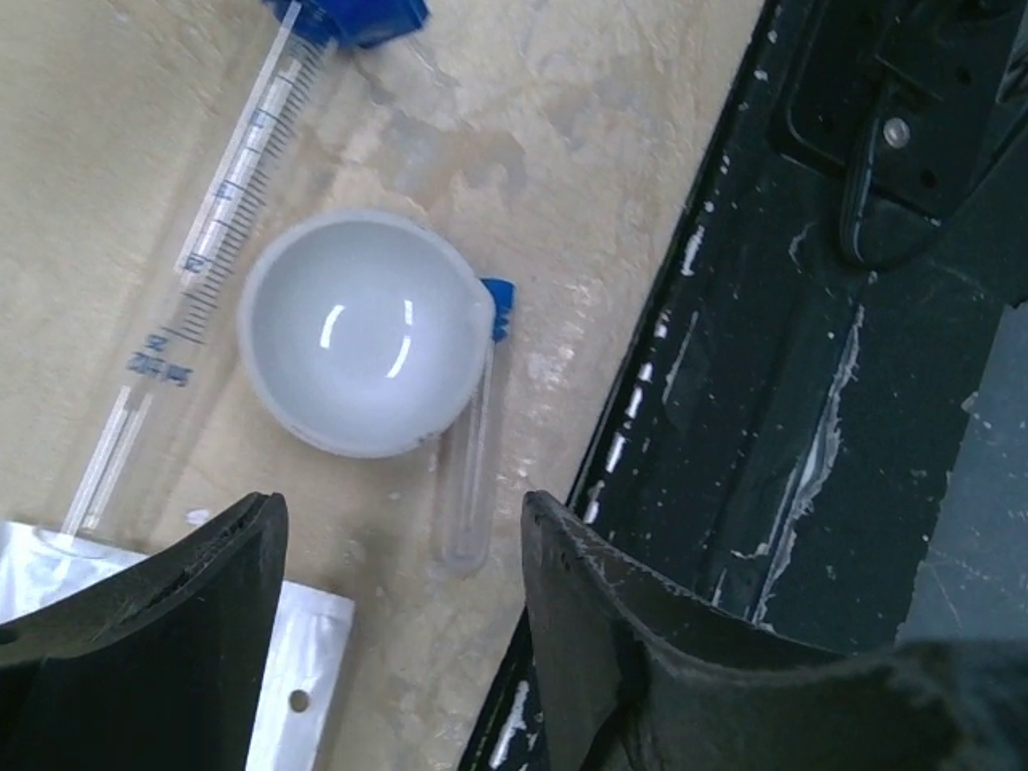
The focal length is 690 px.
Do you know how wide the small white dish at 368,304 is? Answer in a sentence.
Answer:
A gripper closing on the small white dish at 368,304 needs an opening of about 65 millimetres.
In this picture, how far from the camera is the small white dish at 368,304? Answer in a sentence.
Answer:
The range from the camera to the small white dish at 368,304 is 189 millimetres.
